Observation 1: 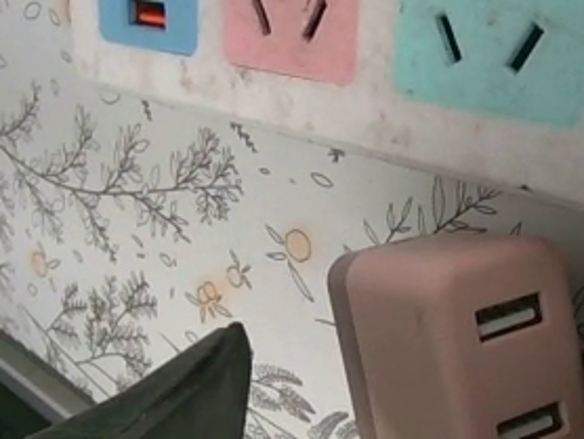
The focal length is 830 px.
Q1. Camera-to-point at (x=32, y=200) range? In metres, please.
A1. 0.299 m

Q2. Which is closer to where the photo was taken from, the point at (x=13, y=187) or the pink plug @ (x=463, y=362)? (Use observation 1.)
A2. the pink plug @ (x=463, y=362)

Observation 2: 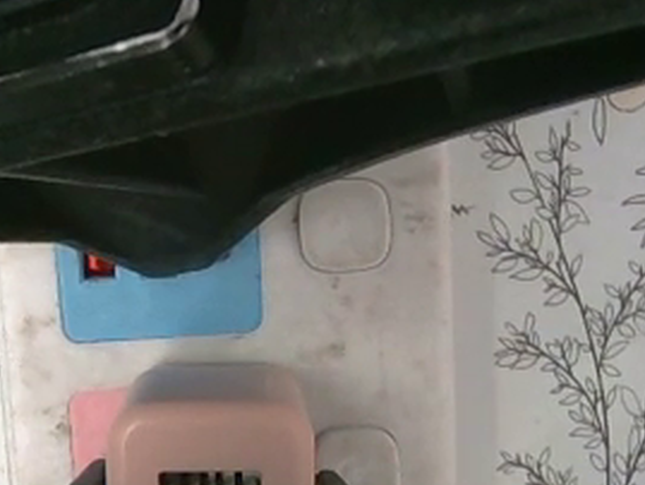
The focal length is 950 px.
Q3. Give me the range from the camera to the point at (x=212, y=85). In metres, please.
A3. 0.067 m

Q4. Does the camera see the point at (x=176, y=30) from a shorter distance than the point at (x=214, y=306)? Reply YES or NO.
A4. YES

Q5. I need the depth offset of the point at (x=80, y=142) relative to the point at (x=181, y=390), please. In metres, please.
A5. -0.050 m

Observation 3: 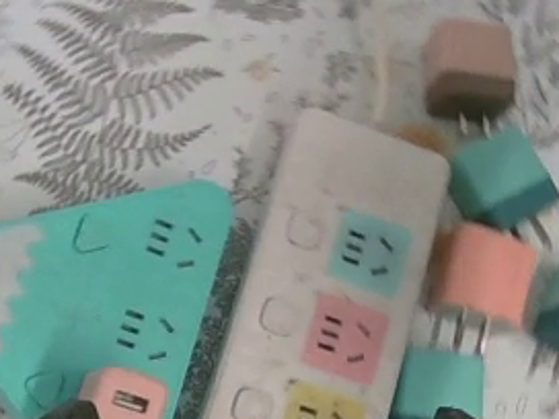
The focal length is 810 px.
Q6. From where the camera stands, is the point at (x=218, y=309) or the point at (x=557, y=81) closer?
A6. the point at (x=218, y=309)

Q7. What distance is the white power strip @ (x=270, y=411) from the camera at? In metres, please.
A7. 0.334 m

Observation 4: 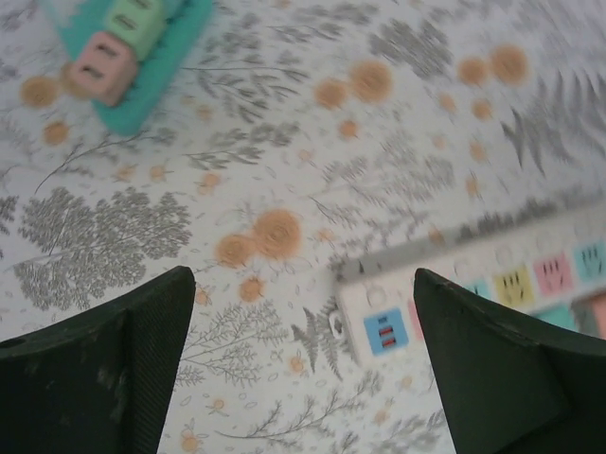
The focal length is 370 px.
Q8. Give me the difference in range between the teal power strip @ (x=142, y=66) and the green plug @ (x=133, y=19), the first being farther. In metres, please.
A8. 0.040 m

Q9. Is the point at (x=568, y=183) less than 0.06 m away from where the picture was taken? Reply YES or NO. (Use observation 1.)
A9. NO

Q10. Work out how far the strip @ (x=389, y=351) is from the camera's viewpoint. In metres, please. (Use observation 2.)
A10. 0.160 m

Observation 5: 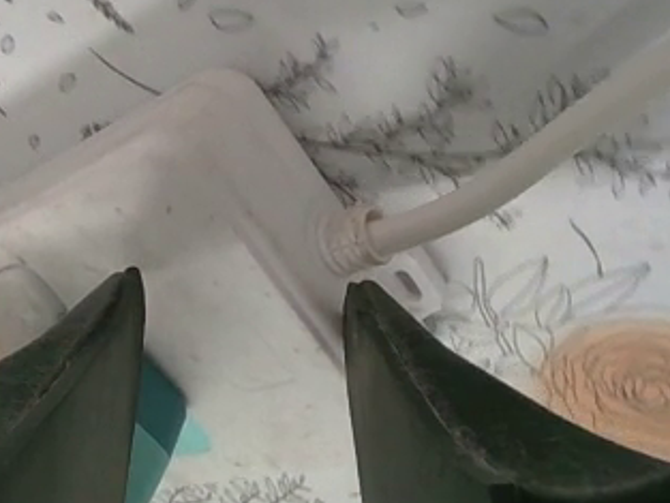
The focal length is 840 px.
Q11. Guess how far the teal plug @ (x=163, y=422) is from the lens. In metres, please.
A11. 0.173 m

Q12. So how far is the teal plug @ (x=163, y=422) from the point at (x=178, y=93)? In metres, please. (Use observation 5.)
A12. 0.067 m

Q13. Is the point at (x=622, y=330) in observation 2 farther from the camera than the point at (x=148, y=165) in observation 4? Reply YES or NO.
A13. NO

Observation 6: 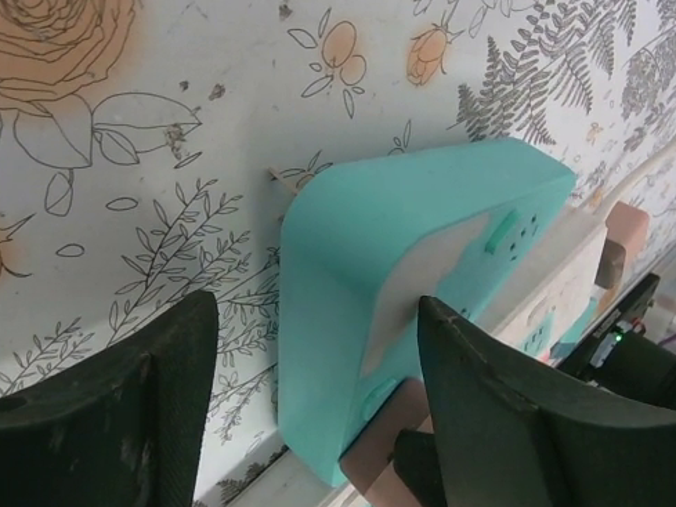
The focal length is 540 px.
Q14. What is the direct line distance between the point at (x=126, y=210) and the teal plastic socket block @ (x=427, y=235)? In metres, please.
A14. 0.071 m

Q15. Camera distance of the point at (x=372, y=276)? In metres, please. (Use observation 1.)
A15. 0.144 m

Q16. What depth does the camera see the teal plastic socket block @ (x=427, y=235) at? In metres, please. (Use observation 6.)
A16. 0.127 m

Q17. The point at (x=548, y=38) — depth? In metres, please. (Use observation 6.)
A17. 0.217 m

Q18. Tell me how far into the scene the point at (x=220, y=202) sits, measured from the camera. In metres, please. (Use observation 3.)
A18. 0.361 m

